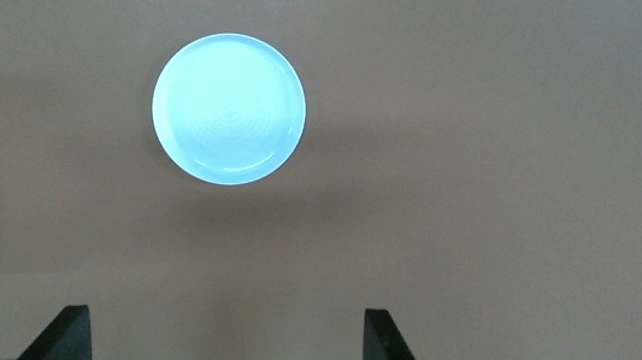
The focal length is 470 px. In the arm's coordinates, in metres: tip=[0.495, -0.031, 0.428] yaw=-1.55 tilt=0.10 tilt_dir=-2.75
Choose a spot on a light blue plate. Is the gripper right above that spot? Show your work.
Light blue plate: pixel (229, 100)
Where the gripper would land: (238, 127)
Error right in the image ≈ -0.010 m
Error up in the image ≈ 0.034 m
Image right, in the arm's axes = (cos(yaw), sin(yaw)) = (cos(-1.55), sin(-1.55)) = (0.021, -1.000)
Image up, in the arm's axes = (-sin(yaw), cos(yaw)) = (1.000, 0.021)
Move = error right · image right + error up · image up = -0.010 · (0.021, -1.000) + 0.034 · (1.000, 0.021) = (0.034, 0.011) m
Goal = tip + move = (0.495, -0.031) + (0.034, 0.011) = (0.529, -0.020) m
Length of the move = √(0.034² + 0.011²) = 0.036 m
Lined up (within 0.02 m)? 0.036 ≥ 0.02, so no
